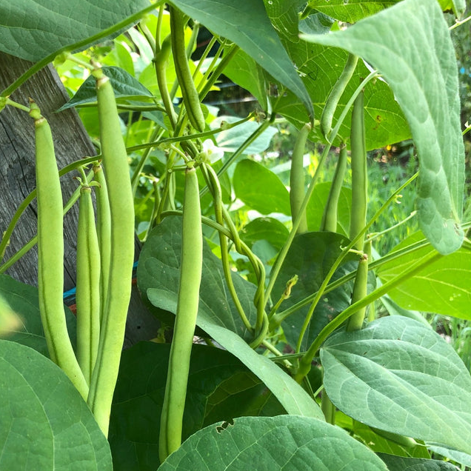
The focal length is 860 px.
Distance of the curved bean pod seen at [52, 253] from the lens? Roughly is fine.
About 31cm from the camera.
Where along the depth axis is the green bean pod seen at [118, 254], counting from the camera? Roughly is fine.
I'd estimate 31cm.
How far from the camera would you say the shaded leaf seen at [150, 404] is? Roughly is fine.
Maybe 40cm.
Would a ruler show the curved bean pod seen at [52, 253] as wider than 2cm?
no
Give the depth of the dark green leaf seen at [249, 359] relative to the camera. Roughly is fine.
About 35cm from the camera.
